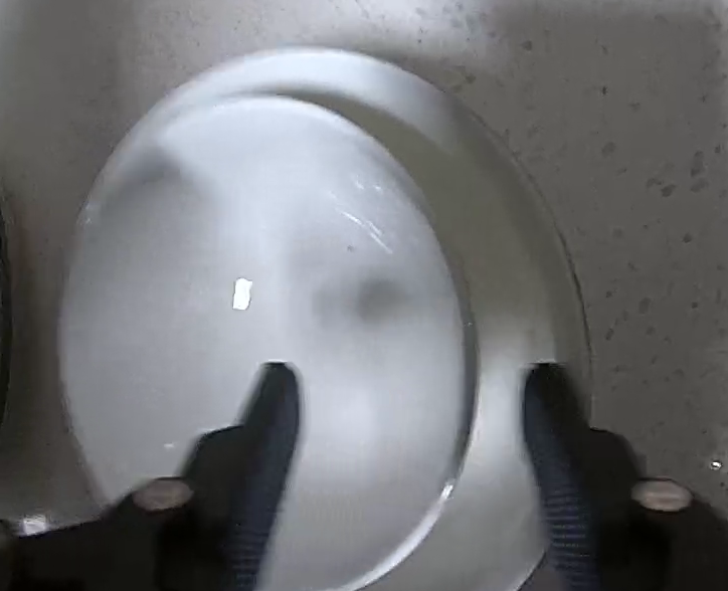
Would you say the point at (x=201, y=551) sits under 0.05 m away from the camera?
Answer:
No
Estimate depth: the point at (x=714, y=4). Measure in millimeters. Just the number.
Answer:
133
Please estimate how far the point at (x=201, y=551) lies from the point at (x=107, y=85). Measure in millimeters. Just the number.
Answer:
228
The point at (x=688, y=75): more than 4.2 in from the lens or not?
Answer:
Yes
